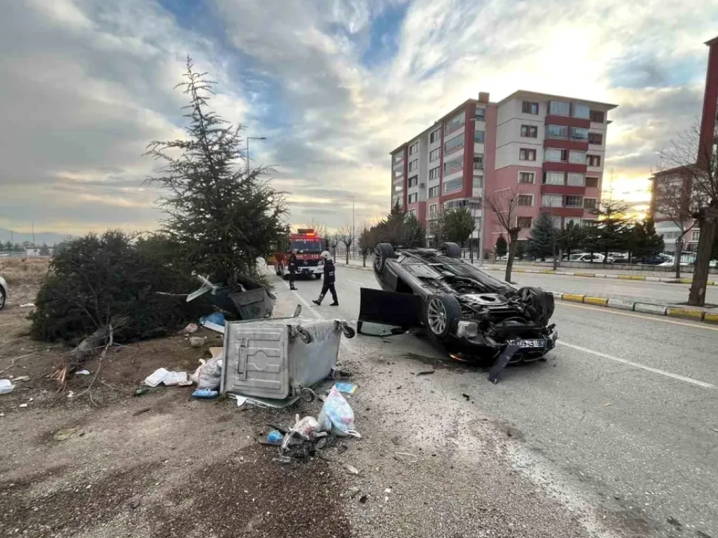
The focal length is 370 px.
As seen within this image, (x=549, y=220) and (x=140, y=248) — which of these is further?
(x=549, y=220)

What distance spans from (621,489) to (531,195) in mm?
53552

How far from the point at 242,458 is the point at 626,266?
3525cm

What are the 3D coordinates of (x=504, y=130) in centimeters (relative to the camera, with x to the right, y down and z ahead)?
(1935, -1845, 5148)

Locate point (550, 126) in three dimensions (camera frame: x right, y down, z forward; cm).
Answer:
(2521, -1876, 5109)

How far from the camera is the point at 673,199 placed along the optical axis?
16125 millimetres

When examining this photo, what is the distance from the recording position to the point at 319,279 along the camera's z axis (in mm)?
20625

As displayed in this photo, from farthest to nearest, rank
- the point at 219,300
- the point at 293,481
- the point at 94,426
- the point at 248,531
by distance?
the point at 219,300
the point at 94,426
the point at 293,481
the point at 248,531

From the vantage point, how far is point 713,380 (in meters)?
4.73

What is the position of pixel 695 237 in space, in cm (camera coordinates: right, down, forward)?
(3967, -358, 4557)

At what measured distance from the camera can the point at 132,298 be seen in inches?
248

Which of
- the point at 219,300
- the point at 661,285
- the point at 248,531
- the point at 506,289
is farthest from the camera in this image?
the point at 661,285

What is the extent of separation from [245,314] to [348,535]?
6.19m

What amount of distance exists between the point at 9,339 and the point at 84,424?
14.0ft

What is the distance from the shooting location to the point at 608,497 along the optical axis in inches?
98.8

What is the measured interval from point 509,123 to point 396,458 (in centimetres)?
5522

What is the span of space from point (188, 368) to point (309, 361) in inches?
81.1

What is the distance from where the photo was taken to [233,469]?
108 inches

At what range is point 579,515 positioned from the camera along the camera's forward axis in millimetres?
2334

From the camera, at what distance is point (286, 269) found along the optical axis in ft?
74.9

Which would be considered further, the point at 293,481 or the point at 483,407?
the point at 483,407

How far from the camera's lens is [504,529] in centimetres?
220
